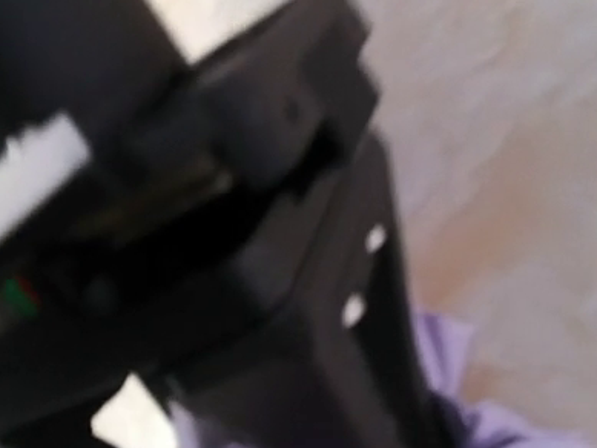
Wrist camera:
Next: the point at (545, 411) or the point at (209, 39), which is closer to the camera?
The point at (545, 411)
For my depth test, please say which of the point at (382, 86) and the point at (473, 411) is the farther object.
The point at (382, 86)
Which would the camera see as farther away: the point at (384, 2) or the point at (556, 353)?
The point at (384, 2)
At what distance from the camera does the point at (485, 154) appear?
200 mm
